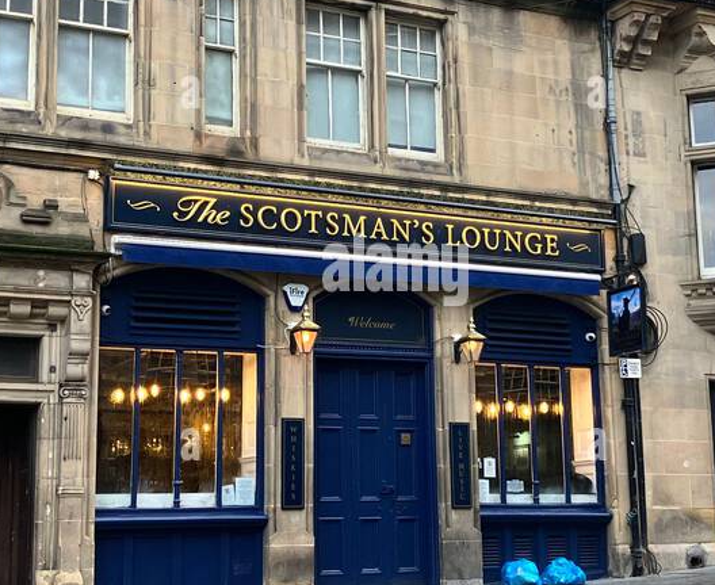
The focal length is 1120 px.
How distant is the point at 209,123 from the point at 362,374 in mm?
3836

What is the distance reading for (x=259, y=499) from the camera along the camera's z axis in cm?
1388

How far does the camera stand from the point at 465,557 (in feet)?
48.8

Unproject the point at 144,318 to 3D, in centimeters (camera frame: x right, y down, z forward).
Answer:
(-258, 33, 1366)

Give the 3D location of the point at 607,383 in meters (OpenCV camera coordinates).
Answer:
(3.74, 1.37, 16.54)

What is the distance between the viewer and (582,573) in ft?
50.2

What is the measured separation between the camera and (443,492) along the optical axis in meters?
15.0

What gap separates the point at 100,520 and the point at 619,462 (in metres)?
7.65

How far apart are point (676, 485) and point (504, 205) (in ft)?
16.2

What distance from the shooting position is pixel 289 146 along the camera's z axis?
1482 centimetres

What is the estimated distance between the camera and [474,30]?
16544 millimetres

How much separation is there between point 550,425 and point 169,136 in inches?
268

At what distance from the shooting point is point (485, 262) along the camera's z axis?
15693 millimetres

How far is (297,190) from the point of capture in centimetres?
1452

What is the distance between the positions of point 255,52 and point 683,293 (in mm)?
7491

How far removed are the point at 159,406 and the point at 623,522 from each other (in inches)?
277

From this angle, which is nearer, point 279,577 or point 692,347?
point 279,577

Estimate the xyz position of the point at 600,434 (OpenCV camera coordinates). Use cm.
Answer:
(361, 210, 1640)

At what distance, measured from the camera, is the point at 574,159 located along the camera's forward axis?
55.7 feet

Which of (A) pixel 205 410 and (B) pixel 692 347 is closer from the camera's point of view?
(A) pixel 205 410
